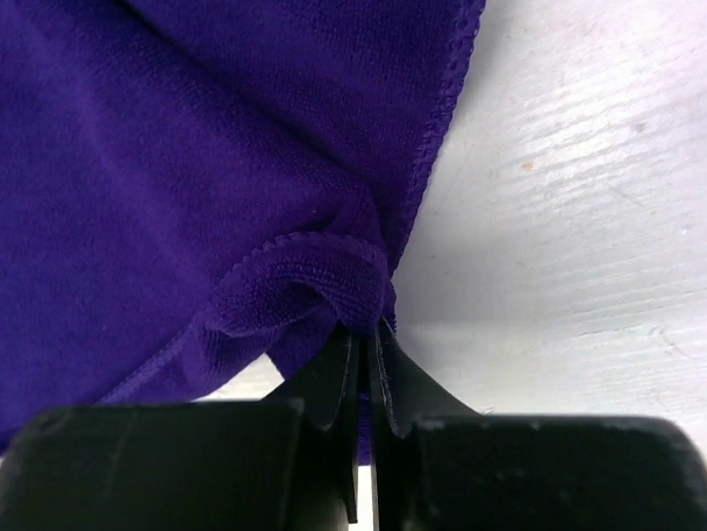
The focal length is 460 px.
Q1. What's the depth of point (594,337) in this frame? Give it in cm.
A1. About 14.2 cm.

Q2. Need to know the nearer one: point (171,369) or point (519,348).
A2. Point (519,348).

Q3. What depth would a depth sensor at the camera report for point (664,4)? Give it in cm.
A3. About 10.0 cm.

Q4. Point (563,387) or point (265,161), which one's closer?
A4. Point (265,161).

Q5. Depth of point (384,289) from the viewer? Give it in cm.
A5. About 13.3 cm.

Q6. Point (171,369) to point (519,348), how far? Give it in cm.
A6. About 12.9 cm.

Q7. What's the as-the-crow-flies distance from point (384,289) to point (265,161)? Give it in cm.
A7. About 4.9 cm.

